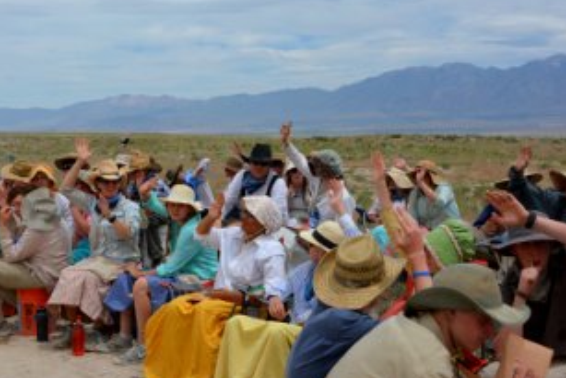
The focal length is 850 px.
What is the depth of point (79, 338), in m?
7.914
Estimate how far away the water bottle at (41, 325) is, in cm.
838.3
